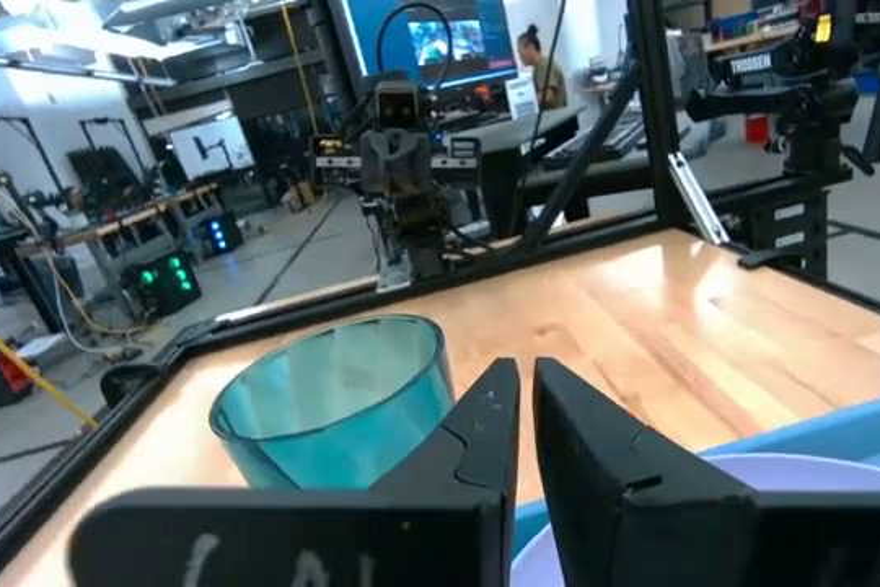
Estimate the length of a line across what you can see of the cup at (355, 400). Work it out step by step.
Real size ≈ 7.4 cm
Endpoints: (237, 460), (445, 356)
Apparent size = √((445 - 237)² + (460 - 356)²) = 233 px
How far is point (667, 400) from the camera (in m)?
0.40
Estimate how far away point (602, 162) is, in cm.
99.4
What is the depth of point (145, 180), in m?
4.77
